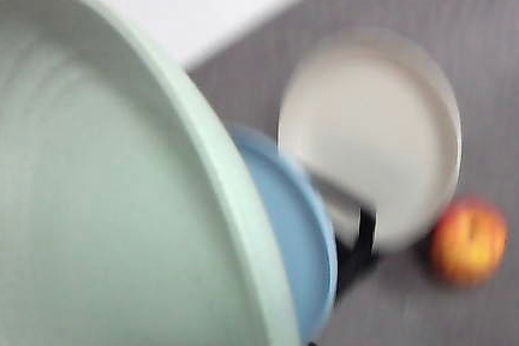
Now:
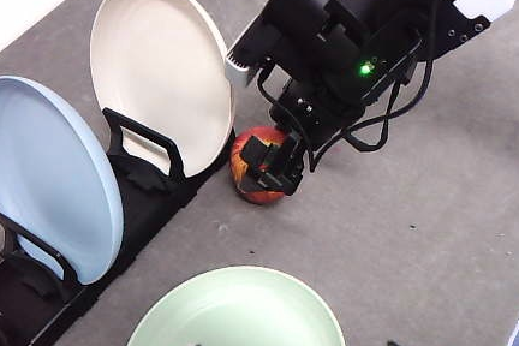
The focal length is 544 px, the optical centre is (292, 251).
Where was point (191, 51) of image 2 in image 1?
[404, 118]
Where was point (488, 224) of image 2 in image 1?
out of view
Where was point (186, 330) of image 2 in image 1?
out of view
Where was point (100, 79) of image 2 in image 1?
[287, 135]
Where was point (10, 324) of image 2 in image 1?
out of view
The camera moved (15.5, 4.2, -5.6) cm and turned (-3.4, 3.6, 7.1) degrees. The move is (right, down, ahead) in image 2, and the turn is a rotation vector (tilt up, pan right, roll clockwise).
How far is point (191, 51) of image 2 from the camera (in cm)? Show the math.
Match in image 1: (404, 118)
Lens distortion: small
Corrected for the turn = (404, 118) rotated by (3.4, -3.6, -7.1) degrees = (351, 74)
Disparity in x = 351 - 191 = 160 px
Pixels from centre = 351 - 292 = 59 px
Depth = (focal length * move right - pixels from centre * move ahead) / disparity = (544 * 15.5 - 59 * (-5.6)) / 160 = (8432 - (-330.4)) / 160 = 8762.4 / 160 = 54.8 cm
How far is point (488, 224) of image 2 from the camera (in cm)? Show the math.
Match in image 1: out of view, so can't triangulate
Estimated depth: about 54.5 cm
